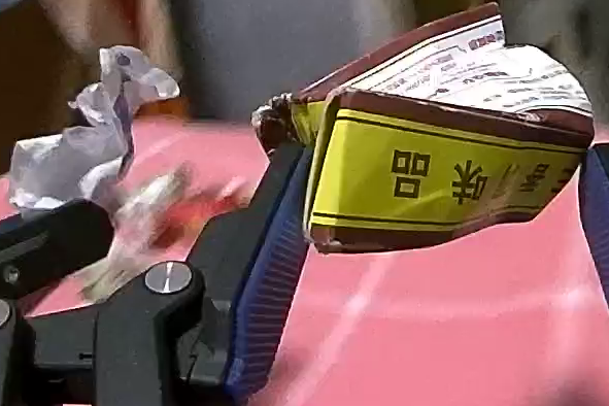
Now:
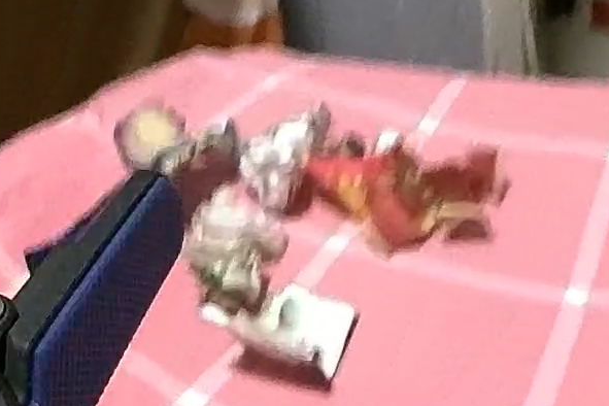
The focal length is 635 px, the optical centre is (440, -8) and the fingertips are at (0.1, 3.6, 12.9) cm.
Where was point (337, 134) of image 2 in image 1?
[201, 186]
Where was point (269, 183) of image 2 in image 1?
[139, 225]
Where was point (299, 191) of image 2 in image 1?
[165, 230]
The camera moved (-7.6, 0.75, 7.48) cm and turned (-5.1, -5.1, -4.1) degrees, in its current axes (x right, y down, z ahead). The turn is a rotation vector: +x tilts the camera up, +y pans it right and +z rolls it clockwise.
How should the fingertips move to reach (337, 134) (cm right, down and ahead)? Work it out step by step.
Same point in image 1: (201, 186)
Lens distortion: too large to triangulate
Depth by eye ≈ 34.0 cm
Right of the camera ≈ -5.7 cm
Down from the camera ≈ 7.8 cm
From the fingertips = (right, down, depth) − fingertips = (-5.7, 7.8, 34.0) − (0.1, 3.6, 12.9) = (-5.8, 4.2, 21.1) cm
Between the fingers? no
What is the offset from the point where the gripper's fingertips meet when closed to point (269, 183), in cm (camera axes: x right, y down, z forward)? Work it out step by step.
Same point in image 1: (139, 225)
Lens distortion: too large to triangulate
Depth by eye ≈ 27.3 cm
Right of the camera ≈ -7.8 cm
Down from the camera ≈ 8.7 cm
From the fingertips = (right, down, depth) − fingertips = (-7.8, 8.7, 27.3) − (0.1, 3.6, 12.9) = (-7.9, 5.1, 14.4) cm
Between the fingers? no
